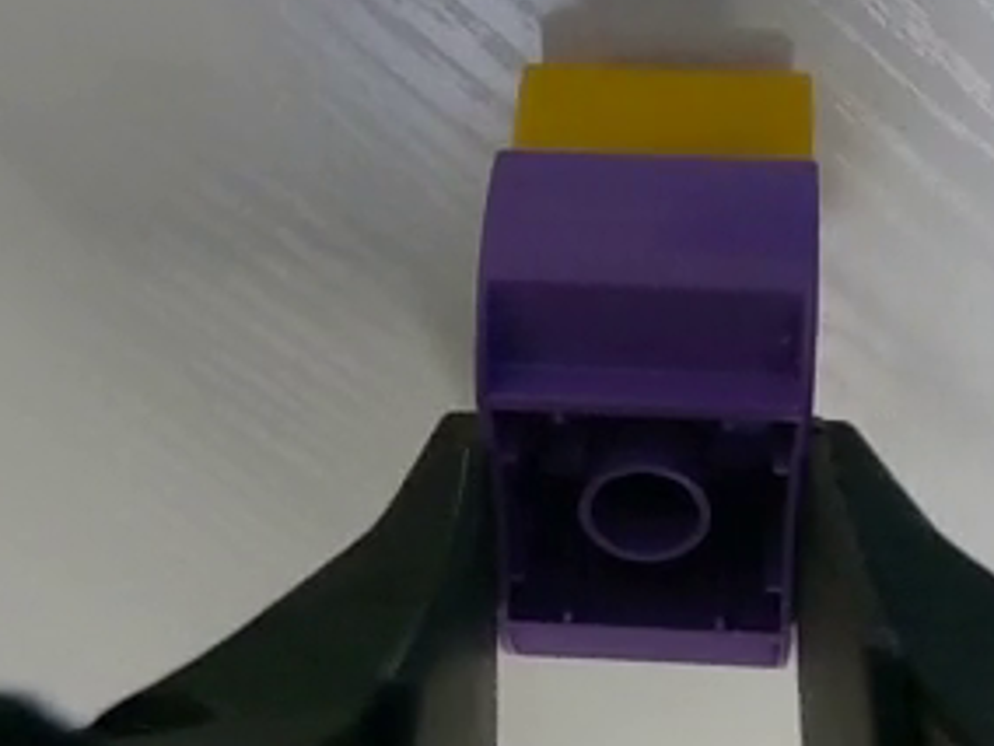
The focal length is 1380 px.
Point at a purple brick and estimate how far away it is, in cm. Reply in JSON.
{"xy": [649, 285], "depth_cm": 12.8}
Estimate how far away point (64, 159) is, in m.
0.166
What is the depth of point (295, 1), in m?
0.153
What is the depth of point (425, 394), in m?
0.182
